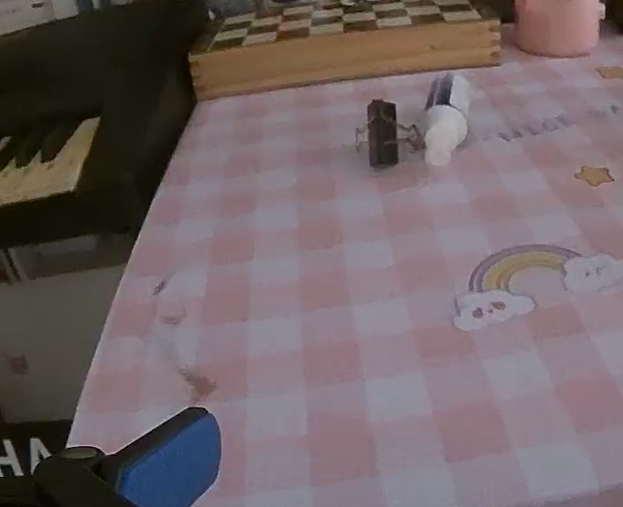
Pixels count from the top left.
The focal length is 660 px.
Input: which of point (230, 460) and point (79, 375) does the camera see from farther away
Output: point (79, 375)
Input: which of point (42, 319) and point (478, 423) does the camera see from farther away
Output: point (42, 319)
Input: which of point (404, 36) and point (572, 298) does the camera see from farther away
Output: point (404, 36)
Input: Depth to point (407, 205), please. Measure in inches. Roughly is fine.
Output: 16 inches
